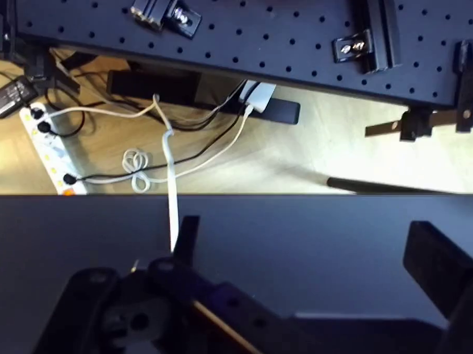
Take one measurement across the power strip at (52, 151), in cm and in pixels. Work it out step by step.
Physical size: about 8.0 cm
Endpoints: (40, 158), (64, 146)
Size in the image = sqrt((64 - 40)^2 + (158 - 146)^2) = 27 px
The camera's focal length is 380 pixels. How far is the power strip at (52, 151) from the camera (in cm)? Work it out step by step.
Distance from the camera = focal length * physical size / size in the image = 380 * 8.0 / 27 = 112.6 cm
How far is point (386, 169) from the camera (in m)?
1.390
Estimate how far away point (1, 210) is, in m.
0.461
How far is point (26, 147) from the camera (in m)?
1.238
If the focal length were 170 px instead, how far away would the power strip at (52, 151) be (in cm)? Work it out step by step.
Distance from the camera = focal length * physical size / size in the image = 170 * 8.0 / 27 = 50.4 cm
